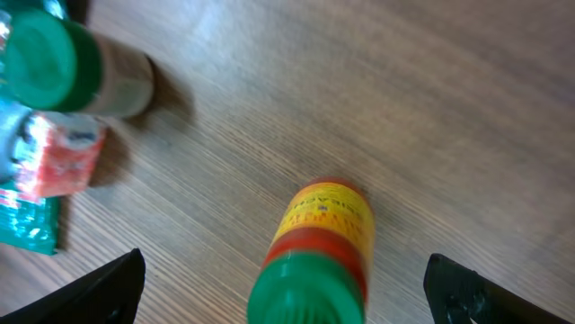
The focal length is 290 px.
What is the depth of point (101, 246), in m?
0.300
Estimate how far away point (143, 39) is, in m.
0.270
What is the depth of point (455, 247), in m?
0.225
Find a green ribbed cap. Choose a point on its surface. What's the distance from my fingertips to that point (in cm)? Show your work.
Where the fingertips would meet: at (284, 268), depth ≈ 9.5 cm
Green ribbed cap: at (55, 73), depth ≈ 19.5 cm
Forward = object depth - fingertip depth = 19.5 - 9.5 = 10.0 cm
Right of the fingertips ≈ -15.5 cm
Down from the fingertips ≈ -9.4 cm
Straight-line distance = √(forward² + right² + down²) = √(10.0² + (-15.5)² + (-9.4)²) = 20.7 cm
